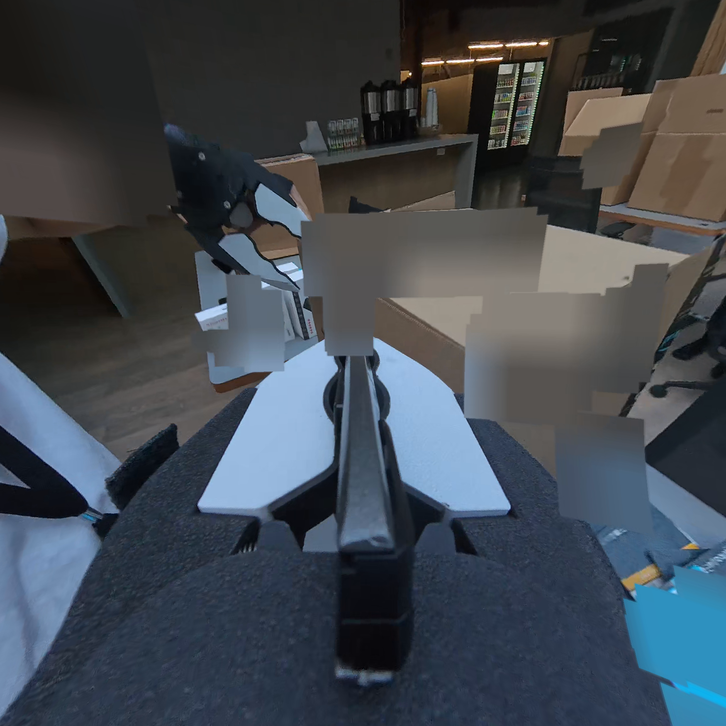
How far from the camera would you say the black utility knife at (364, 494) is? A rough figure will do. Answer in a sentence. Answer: The z-distance from the camera to the black utility knife at (364, 494) is 0.05 metres.
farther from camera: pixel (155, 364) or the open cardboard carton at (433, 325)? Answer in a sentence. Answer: As for pixel (155, 364) and the open cardboard carton at (433, 325), the farther away is pixel (155, 364).
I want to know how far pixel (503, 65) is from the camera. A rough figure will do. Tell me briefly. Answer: The camera's distance to pixel (503, 65) comes out to 4.90 metres.
